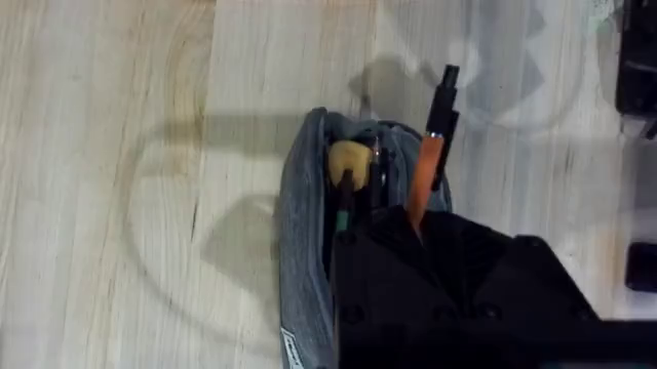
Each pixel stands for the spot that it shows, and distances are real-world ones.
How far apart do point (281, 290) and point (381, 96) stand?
188 mm

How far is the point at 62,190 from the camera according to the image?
0.30 m

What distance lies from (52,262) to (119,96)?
0.14m

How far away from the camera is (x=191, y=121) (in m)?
0.31

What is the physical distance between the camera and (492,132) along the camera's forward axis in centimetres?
34.5

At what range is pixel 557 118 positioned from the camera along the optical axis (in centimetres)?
35.3

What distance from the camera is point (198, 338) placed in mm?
313

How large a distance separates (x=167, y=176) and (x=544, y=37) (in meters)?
0.36

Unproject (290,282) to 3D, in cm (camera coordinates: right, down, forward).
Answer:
(-2.8, 7.4, 29.2)

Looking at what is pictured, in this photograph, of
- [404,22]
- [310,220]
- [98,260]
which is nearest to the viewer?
[310,220]

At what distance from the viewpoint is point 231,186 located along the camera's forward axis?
31.6cm

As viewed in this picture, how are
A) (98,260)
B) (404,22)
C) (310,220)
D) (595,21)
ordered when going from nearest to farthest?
(310,220) → (98,260) → (404,22) → (595,21)

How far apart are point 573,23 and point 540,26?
0.112ft

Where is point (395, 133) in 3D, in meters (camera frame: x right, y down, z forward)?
(0.053, -0.041, 0.284)

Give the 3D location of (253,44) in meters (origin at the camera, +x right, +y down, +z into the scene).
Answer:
(-0.062, -0.122, 0.318)

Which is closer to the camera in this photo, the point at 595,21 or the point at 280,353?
the point at 280,353

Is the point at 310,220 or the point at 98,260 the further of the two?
the point at 98,260

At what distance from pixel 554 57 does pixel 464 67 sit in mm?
91

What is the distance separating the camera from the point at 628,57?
1.162ft

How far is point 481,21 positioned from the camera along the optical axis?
1.126 ft

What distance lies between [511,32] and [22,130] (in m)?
0.43

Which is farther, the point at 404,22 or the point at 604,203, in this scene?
the point at 604,203

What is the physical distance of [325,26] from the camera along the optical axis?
326mm
